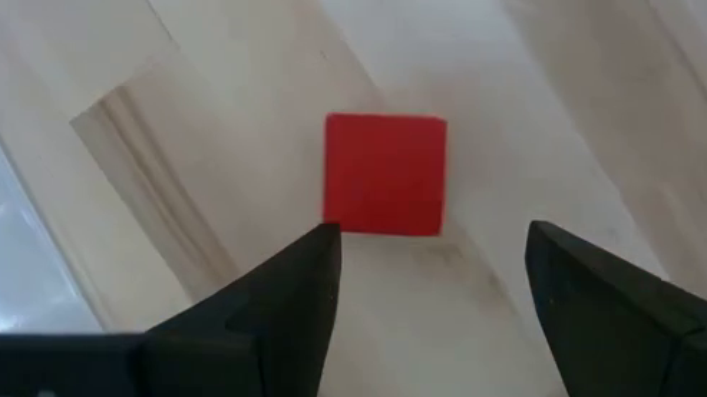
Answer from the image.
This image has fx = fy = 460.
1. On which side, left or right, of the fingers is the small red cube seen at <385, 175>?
left
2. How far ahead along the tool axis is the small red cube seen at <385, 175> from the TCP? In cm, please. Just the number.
0.7
